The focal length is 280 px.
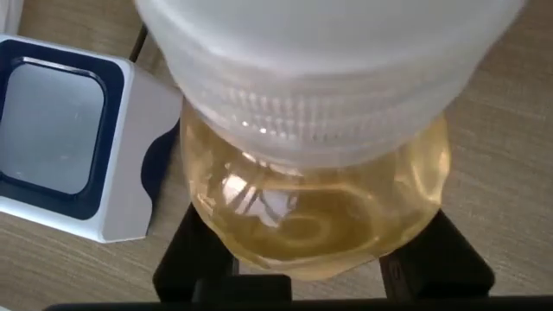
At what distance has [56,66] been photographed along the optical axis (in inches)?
6.31

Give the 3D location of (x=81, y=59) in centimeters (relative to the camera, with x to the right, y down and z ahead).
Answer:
(-10.9, -5.4, 15.7)

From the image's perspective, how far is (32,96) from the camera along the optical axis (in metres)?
0.16

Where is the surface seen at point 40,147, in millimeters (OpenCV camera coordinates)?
(-134, -4, 160)

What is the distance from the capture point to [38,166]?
15.9 cm

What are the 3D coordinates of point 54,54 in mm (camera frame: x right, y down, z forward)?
(-125, -57, 159)

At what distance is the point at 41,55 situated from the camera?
0.521ft

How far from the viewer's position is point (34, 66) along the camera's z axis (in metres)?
0.17

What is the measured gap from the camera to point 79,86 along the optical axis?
16.0 cm

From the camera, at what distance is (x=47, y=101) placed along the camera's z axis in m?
0.16

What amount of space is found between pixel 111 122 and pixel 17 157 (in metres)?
0.06

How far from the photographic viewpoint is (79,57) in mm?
157

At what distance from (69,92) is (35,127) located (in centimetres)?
2.8

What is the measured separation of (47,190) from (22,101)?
5.5 centimetres

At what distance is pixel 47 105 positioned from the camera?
161mm
